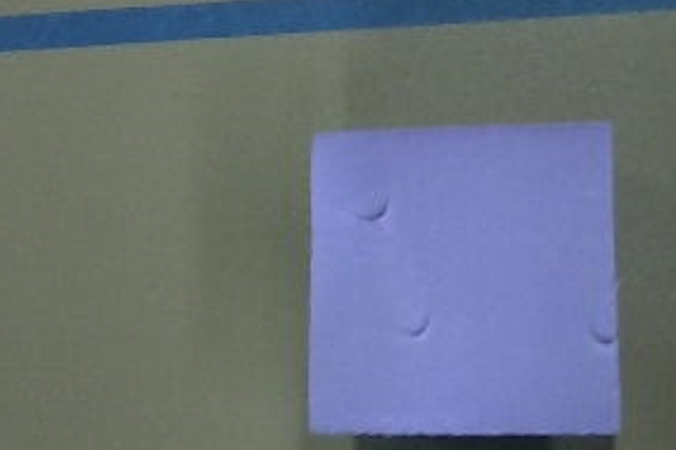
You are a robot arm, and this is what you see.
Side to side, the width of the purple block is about 6.0 cm.
